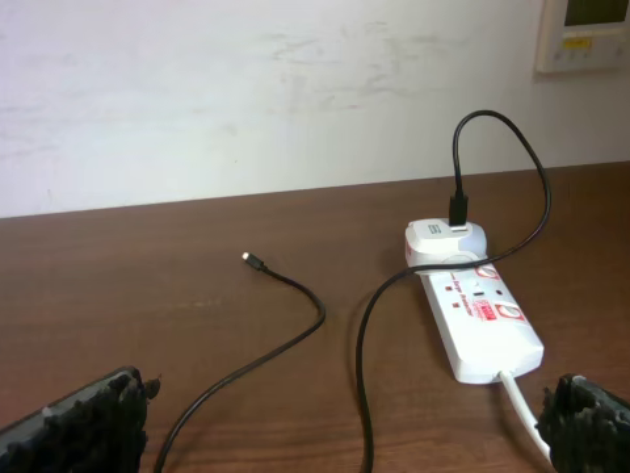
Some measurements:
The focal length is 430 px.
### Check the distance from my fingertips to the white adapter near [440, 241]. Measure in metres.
0.284 m.

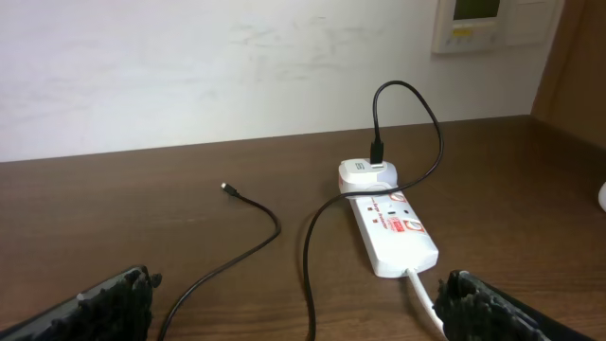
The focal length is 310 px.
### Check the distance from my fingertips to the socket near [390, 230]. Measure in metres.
0.249 m.

